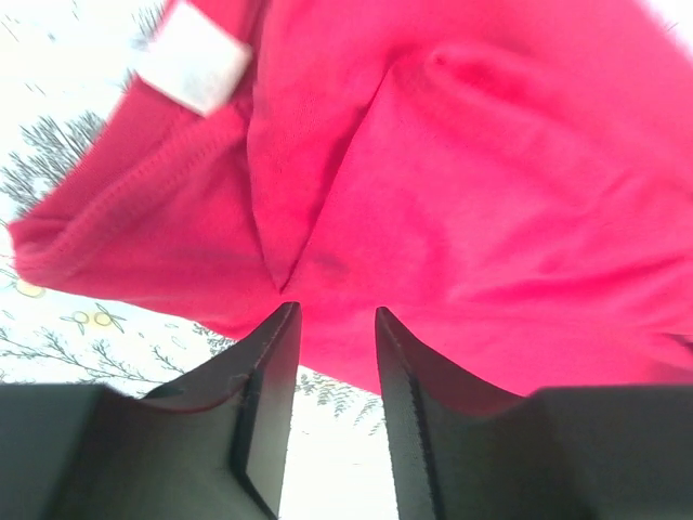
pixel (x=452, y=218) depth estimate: 162 mm
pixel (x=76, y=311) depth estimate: 179 mm
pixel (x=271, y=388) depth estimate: 93 mm
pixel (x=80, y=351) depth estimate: 189 mm
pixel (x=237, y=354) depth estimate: 96 mm
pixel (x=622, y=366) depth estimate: 225 mm
